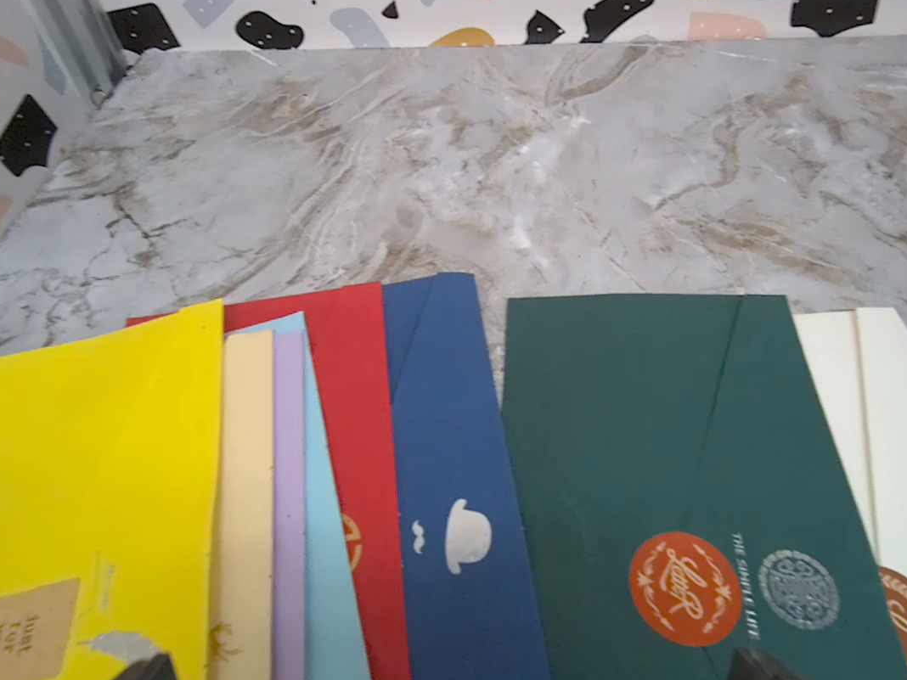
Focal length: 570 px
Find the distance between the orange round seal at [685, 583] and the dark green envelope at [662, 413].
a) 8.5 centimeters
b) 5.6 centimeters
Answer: b
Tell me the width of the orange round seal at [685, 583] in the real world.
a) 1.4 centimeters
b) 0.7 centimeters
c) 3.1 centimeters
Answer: c
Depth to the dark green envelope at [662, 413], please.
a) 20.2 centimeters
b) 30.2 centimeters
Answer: a
